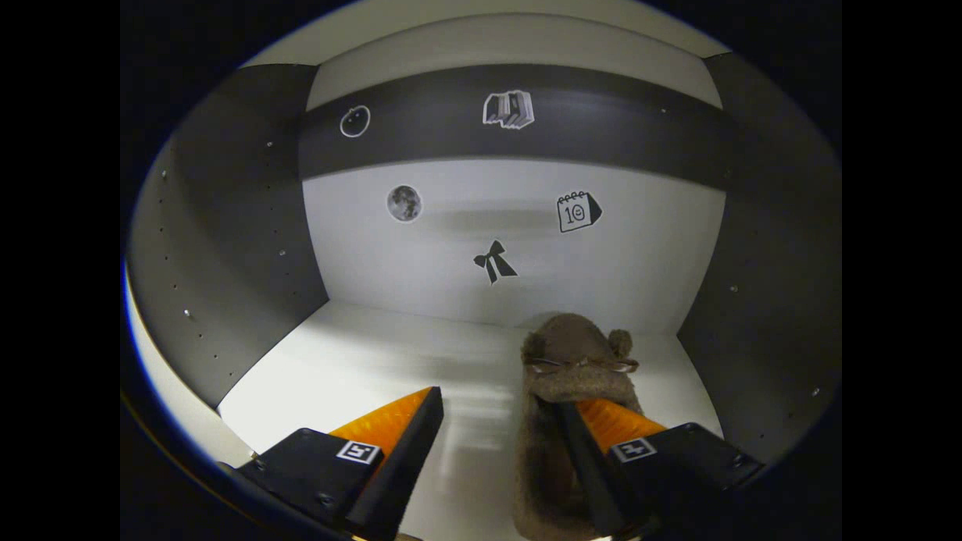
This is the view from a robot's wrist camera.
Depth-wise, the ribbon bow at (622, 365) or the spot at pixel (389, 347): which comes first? Looking at the ribbon bow at (622, 365) and the spot at pixel (389, 347), the camera sits closer to the ribbon bow at (622, 365).
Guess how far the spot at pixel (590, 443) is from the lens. The z-distance from the camera to the spot at pixel (590, 443) is 0.07 meters.
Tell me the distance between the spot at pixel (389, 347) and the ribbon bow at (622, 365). The Euclidean distance from the spot at pixel (389, 347) to the ribbon bow at (622, 365) measures 0.22 meters.
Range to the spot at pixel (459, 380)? The depth of the spot at pixel (459, 380) is 0.20 meters.
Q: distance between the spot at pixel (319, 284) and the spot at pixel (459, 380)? distance from the spot at pixel (319, 284) to the spot at pixel (459, 380) is roughly 0.26 meters
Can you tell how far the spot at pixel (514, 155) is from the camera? Relative to the camera, the spot at pixel (514, 155) sits at a depth of 0.20 meters.
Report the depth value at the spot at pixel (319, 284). The spot at pixel (319, 284) sits 0.31 meters from the camera.
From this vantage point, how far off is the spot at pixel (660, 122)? In this image, the depth of the spot at pixel (660, 122) is roughly 0.15 meters.
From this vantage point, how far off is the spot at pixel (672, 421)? Seen from the camera, the spot at pixel (672, 421) lies at a depth of 0.13 meters.
